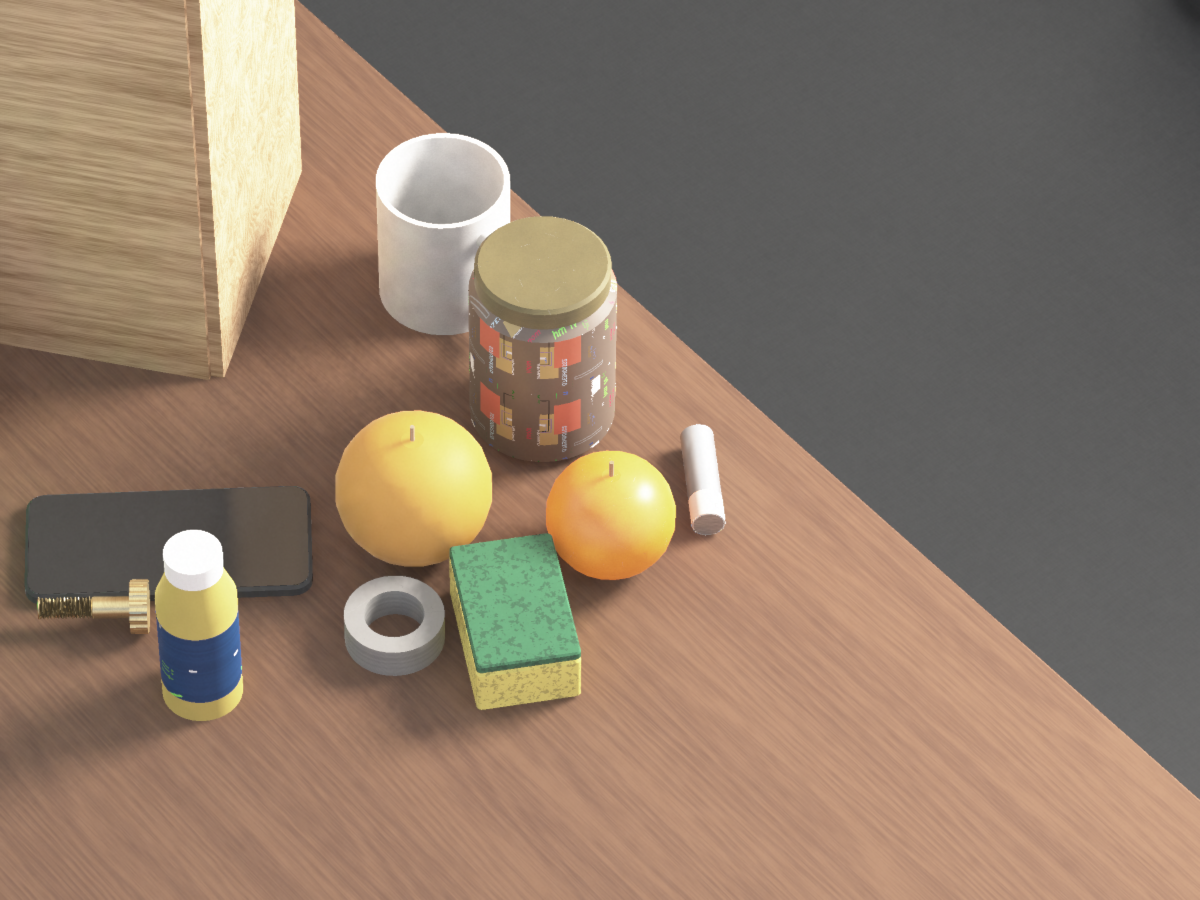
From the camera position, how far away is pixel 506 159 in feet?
12.844

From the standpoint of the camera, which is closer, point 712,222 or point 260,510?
point 260,510

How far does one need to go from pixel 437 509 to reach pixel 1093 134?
1.306 metres

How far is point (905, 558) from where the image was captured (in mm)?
2806

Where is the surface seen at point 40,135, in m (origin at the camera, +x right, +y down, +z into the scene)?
(-0.297, -0.167, 2.774)

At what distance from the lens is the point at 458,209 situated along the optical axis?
293.8cm

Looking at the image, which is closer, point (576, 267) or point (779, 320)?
point (576, 267)

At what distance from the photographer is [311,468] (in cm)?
284.5

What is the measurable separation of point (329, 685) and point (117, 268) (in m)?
0.270

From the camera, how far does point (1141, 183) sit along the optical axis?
12.810 ft

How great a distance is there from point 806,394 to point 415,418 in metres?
1.019

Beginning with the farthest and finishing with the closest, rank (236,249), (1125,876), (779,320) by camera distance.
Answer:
(779,320) > (236,249) > (1125,876)

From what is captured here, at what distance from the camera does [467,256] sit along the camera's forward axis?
287.0cm

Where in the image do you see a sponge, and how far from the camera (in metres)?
[515,621], 2.726 metres

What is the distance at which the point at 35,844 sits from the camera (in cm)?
267.1

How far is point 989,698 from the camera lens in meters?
2.742

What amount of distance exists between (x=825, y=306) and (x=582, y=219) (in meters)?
0.198

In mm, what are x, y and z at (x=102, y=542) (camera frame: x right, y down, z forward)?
(-267, 50, 2797)
